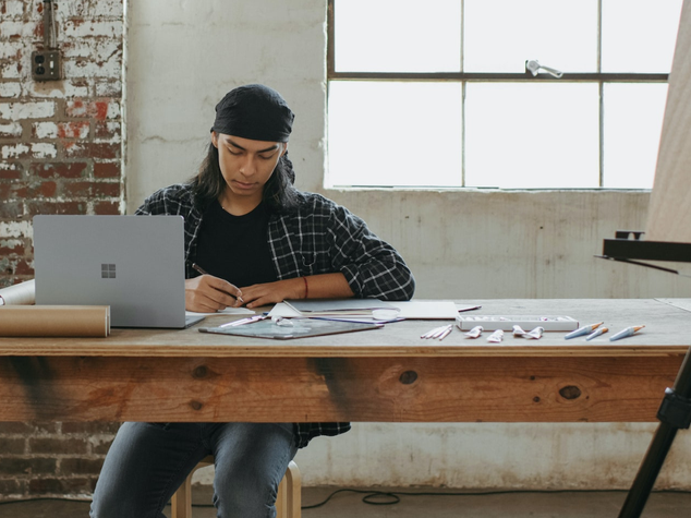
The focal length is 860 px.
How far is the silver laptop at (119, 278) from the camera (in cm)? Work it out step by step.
Endpoints: (34, 271), (185, 272)
Physical span ≈ 26.4 cm
Span in pixels = √((185 − 34)² + (272 − 271)²) = 151 px
Distance = focal length × physical span / span in pixels = 860 × 26.4 / 151 = 150.4 cm
